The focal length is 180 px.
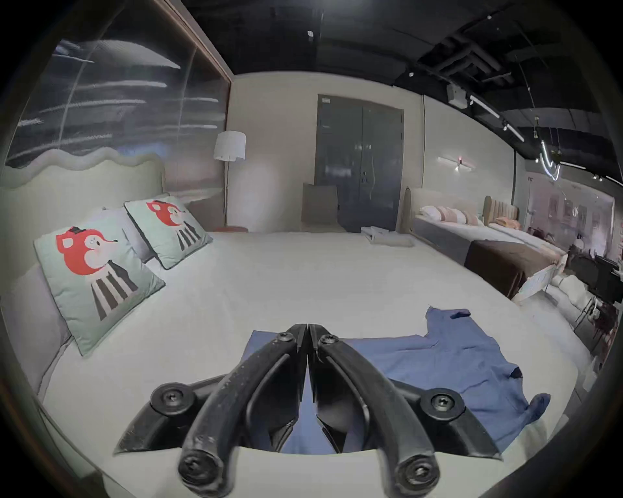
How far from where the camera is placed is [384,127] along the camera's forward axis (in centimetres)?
241.1

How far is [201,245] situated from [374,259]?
919mm

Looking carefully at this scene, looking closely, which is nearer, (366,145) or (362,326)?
(362,326)

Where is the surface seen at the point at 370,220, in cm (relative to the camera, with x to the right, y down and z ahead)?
(96.0, -46.2, 294.1)

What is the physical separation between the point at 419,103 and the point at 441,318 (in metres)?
3.686

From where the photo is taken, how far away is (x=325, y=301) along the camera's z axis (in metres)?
0.543

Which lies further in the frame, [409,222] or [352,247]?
[409,222]

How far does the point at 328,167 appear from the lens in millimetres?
2589

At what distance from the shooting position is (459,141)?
97.12 inches

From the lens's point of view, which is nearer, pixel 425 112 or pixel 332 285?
pixel 332 285

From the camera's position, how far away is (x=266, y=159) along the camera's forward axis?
2.445 metres

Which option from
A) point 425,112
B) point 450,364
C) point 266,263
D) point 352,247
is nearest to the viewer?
point 450,364

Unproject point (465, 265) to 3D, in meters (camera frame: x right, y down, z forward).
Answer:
(1.650, 0.176, 1.541)

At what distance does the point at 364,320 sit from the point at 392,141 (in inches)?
120.32

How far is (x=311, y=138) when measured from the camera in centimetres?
242.2

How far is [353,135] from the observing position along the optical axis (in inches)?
96.08

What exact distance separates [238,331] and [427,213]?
294.8 centimetres

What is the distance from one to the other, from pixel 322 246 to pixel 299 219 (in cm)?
185.6

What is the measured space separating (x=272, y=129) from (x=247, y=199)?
3.678 feet

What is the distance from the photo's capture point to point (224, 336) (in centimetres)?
37.9

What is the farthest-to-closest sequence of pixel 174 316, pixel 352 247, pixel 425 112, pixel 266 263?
pixel 425 112
pixel 352 247
pixel 266 263
pixel 174 316

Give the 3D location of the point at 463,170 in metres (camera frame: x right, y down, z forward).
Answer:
(3.048, -1.585, 2.658)

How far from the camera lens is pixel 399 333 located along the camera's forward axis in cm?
40.6
